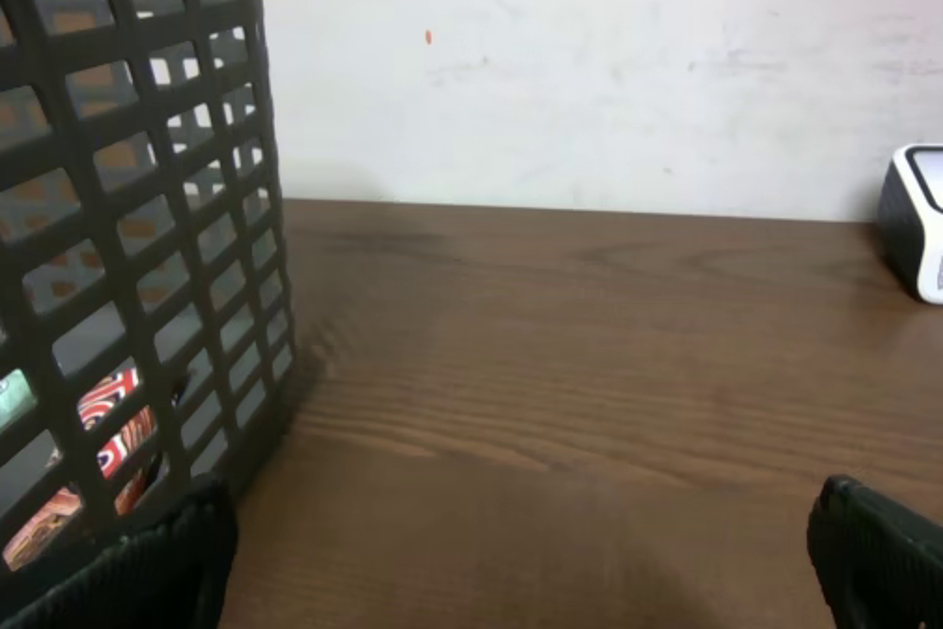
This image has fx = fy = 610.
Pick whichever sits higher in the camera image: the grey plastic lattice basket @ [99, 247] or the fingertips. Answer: the grey plastic lattice basket @ [99, 247]
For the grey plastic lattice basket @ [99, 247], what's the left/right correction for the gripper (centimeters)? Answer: left 12.8
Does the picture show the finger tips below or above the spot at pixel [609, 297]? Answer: below
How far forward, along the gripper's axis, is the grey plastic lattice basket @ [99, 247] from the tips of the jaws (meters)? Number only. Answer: 0.101
